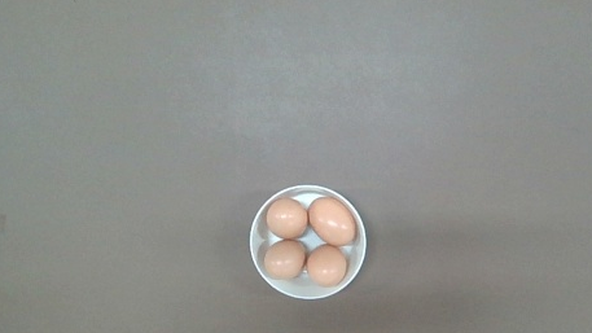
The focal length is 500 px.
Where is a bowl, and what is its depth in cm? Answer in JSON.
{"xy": [301, 288], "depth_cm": 52.9}
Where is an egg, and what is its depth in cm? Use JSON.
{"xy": [332, 220], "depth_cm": 51.1}
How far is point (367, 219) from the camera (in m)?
0.556
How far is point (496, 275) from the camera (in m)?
0.564
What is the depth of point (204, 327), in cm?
57.9
